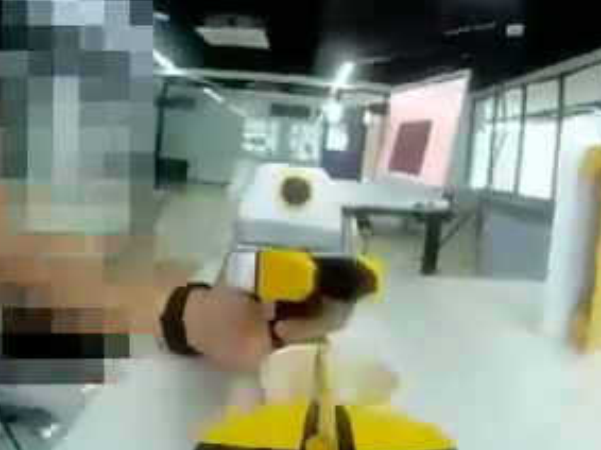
What is the distance between the camera and the spot at 247,347 (cm)? Answer: 32.8
How far does the camera sit from the spot at 474,381 (cm)? Answer: 37.1
What distance separates the spot at 576,79 from the camera (cm)? Answer: 391.5
Tell me how far into the scene the spot at 536,283 sits, measured from the camera. Measure in cm. Answer: 72.0
Is the spot at 198,56 more remote from the camera than the spot at 425,196? (yes/no) Answer: yes
How distant is the spot at 536,283 from the spot at 332,147 (cm)? Answer: 420.4
